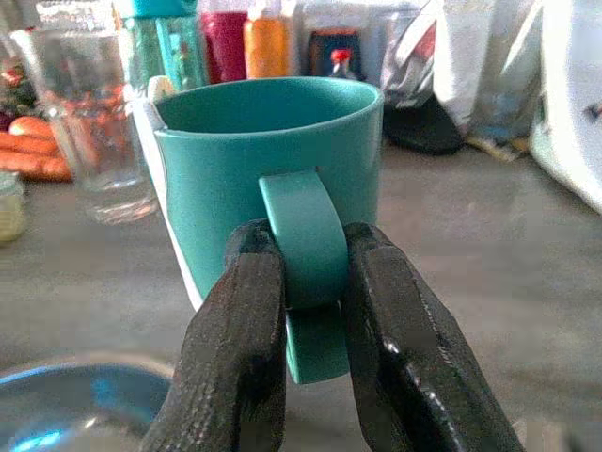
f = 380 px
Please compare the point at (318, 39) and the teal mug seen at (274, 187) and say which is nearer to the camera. teal mug seen at (274, 187)
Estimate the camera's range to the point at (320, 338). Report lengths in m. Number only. 0.089
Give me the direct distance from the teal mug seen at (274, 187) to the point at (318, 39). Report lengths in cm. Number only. 47.8
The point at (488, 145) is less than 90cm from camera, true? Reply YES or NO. YES
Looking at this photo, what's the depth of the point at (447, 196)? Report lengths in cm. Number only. 35.6
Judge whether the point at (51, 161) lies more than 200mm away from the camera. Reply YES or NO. YES
